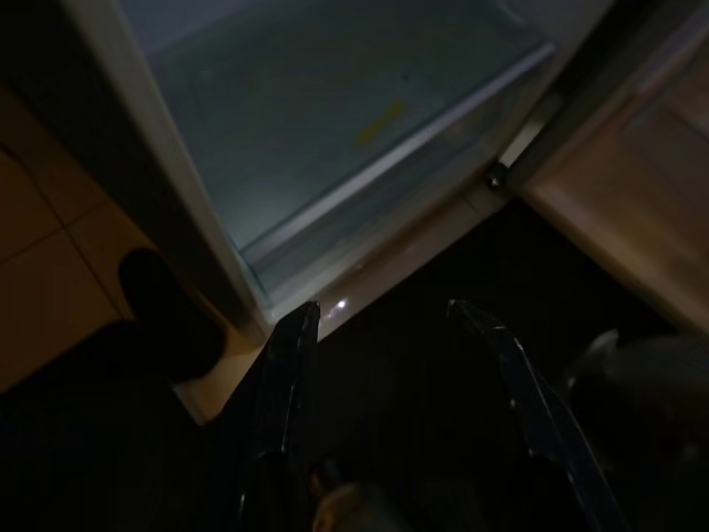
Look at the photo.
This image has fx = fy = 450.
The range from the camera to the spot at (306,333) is 92 mm.
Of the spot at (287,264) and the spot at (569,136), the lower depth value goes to the spot at (287,264).
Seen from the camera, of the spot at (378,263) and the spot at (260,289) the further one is the spot at (378,263).
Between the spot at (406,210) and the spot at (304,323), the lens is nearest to the spot at (304,323).
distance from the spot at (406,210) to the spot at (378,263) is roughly 113 mm
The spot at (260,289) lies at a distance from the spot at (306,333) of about 385 mm.
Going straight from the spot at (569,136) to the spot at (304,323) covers 622 mm.
